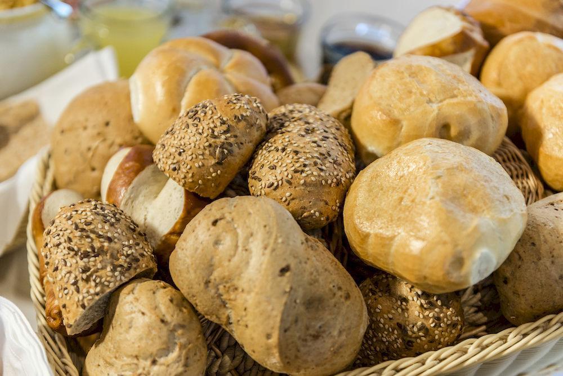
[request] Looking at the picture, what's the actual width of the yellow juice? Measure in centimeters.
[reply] 7.6
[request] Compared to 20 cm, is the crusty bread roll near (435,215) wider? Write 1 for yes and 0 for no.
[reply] 0
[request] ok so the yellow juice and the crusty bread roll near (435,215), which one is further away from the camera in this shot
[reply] yellow juice
